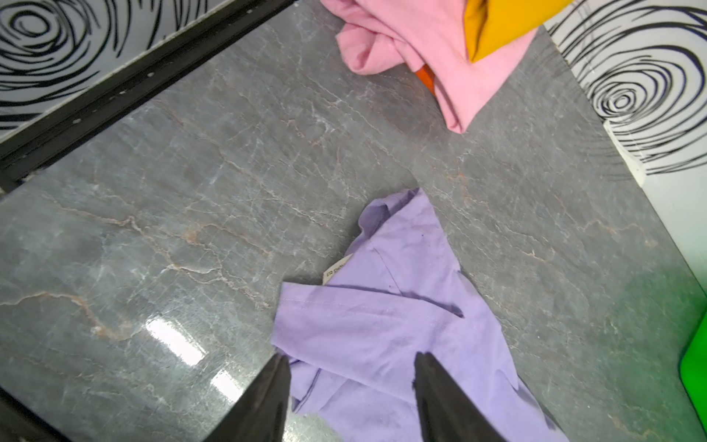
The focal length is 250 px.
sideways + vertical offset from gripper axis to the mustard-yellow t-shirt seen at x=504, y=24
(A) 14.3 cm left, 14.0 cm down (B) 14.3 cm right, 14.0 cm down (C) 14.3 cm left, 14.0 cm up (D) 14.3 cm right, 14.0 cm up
D
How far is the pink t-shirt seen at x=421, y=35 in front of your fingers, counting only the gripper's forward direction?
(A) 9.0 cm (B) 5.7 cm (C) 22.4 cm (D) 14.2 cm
C
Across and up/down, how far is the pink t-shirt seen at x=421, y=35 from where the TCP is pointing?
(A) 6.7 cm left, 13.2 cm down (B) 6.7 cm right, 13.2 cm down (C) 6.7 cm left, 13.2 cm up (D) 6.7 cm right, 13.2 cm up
D
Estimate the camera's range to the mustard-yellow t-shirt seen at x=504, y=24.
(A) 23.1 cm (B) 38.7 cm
A
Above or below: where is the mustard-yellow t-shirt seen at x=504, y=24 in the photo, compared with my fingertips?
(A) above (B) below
A
